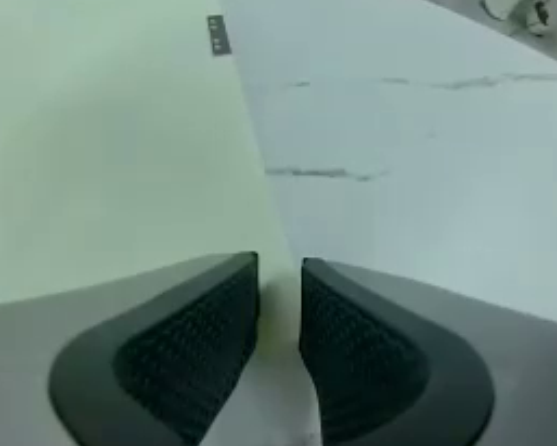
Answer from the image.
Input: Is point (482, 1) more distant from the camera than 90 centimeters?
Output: yes
